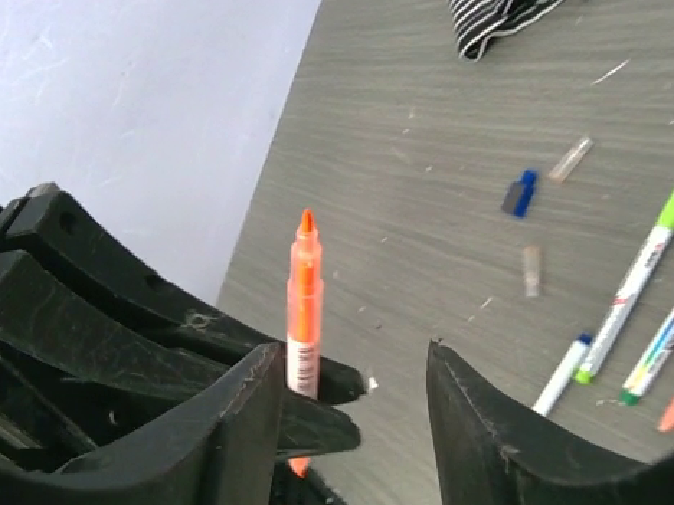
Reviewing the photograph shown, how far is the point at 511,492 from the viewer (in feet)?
0.210

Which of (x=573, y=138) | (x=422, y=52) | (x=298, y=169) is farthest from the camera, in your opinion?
(x=298, y=169)

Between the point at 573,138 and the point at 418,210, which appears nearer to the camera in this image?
the point at 573,138

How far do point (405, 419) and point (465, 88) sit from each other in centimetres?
27.5

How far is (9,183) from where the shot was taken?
2.076ft

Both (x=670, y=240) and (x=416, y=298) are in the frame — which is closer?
(x=670, y=240)

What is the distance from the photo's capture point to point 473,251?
0.424 m

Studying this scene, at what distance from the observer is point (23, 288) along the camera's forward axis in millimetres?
151

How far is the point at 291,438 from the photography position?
7.28 inches

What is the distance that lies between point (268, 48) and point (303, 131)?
0.158 metres

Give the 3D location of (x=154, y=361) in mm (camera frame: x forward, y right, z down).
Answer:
(168, -54, 33)

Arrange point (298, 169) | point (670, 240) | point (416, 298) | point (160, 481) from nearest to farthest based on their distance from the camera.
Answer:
point (160, 481), point (670, 240), point (416, 298), point (298, 169)

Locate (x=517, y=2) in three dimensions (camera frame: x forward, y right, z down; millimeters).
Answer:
(431, 137, -189)

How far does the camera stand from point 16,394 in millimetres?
156

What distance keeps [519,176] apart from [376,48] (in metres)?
0.254

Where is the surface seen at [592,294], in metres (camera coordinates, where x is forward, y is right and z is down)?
(0.340, 0.157, 0.026)

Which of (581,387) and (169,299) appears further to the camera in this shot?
(581,387)

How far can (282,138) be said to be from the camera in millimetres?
699

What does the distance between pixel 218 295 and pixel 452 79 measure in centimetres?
46.3

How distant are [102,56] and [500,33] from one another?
44.3cm

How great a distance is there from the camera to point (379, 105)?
22.11 inches

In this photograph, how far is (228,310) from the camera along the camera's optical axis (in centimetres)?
70.2

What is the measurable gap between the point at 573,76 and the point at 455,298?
17.7 centimetres
